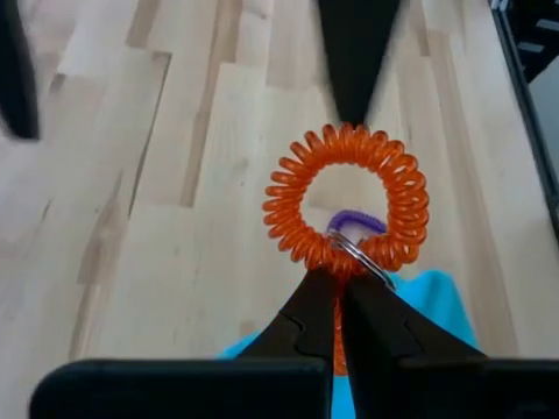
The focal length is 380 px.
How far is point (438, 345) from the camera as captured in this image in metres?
0.06

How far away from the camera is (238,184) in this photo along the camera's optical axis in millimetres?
304

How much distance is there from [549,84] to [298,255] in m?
2.21

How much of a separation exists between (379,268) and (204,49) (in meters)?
0.33

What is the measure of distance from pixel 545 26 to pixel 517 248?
0.48m

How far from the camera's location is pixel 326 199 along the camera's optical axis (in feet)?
1.01

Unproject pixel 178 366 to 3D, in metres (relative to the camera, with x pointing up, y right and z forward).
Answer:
(-0.015, -0.009, 0.036)

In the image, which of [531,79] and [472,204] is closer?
[472,204]

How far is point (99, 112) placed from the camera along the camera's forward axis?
0.32 m

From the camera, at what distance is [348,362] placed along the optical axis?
0.288 feet

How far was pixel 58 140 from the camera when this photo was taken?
299 mm

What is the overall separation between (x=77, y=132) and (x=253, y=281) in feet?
0.60

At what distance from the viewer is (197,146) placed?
31.5 centimetres

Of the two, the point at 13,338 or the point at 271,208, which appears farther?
the point at 13,338

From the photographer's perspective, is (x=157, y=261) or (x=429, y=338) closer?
(x=429, y=338)

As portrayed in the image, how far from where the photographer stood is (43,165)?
0.29 metres

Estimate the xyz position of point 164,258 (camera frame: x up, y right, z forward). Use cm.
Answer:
(-3.5, -8.0, 27.0)
